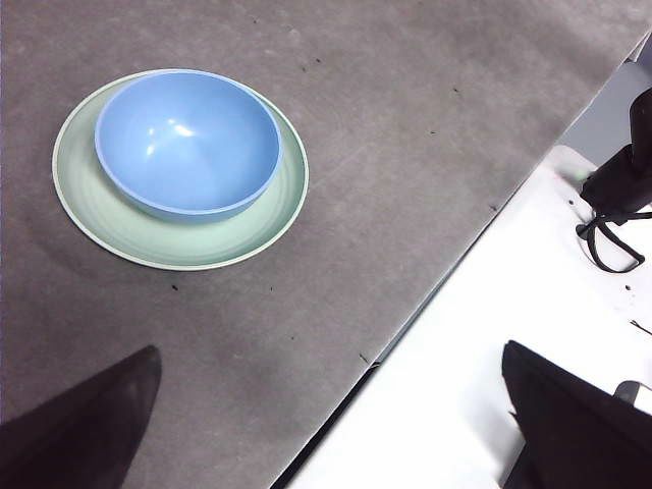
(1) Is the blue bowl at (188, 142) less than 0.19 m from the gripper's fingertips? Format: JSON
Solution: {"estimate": false}
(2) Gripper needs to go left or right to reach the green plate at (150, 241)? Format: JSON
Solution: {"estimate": "left"}
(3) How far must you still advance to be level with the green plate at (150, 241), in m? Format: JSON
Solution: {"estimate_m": 0.236}
